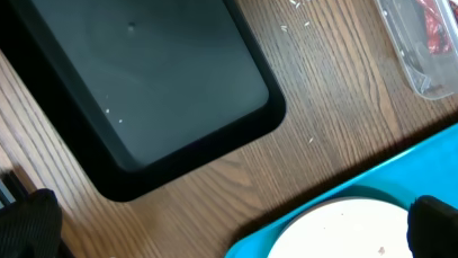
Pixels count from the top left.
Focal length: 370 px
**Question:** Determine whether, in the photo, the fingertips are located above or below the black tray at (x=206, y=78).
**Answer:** below

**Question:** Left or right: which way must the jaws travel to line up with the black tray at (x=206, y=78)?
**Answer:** left

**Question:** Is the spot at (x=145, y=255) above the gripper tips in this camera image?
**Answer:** no

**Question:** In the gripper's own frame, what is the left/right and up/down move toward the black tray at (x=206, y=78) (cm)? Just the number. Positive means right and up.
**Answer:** [-2.9, -7.7]

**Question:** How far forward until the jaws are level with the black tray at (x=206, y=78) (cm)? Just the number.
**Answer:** 23.9

